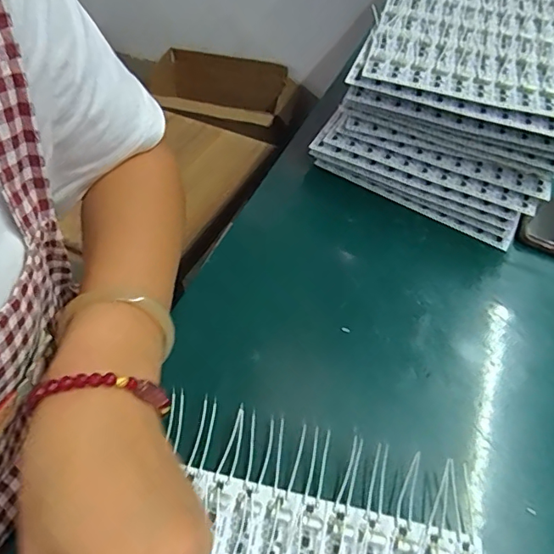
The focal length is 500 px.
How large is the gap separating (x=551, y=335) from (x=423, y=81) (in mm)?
232

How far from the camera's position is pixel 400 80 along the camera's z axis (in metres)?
0.42

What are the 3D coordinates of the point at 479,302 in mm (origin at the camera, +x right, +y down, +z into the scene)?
(166, 21, 416)

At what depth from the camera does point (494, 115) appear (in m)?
0.41

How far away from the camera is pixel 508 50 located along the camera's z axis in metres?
0.46

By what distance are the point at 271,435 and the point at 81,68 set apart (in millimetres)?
245

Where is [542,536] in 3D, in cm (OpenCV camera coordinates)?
(15.8, 15.4, 30.7)

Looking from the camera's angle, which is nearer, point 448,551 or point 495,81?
point 448,551

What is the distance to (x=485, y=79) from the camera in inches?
16.91

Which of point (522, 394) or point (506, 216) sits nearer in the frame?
point (522, 394)

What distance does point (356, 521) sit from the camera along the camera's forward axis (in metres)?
0.29

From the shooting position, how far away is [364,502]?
0.991ft

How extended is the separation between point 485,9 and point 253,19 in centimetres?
119.7

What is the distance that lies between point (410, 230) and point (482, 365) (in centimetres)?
14.9

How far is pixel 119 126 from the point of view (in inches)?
12.17

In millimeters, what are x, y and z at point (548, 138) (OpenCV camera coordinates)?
(221, -114, 413)

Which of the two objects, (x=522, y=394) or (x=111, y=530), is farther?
(x=522, y=394)

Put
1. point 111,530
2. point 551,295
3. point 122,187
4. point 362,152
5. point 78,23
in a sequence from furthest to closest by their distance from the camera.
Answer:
point 362,152 → point 551,295 → point 122,187 → point 78,23 → point 111,530

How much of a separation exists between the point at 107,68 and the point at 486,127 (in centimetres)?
30.9

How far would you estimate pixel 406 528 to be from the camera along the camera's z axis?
0.963ft

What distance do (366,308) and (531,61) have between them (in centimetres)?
27.7

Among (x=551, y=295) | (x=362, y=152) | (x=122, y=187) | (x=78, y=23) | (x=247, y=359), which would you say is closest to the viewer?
(x=78, y=23)

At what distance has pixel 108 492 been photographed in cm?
17.9
